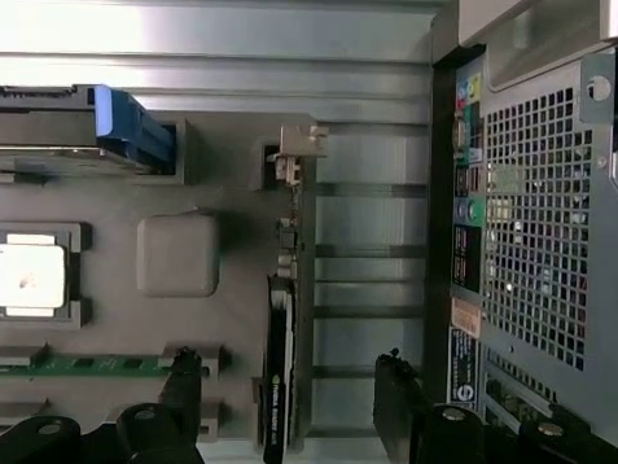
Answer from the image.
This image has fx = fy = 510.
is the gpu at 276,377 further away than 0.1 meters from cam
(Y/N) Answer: Y
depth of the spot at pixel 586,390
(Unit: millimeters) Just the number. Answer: 202
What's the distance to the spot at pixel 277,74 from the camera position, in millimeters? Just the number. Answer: 324
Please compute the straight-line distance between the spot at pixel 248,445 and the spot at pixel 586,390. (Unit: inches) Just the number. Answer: 8.4
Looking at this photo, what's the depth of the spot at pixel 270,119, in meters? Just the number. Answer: 0.319
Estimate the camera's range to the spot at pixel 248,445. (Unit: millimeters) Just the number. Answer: 338
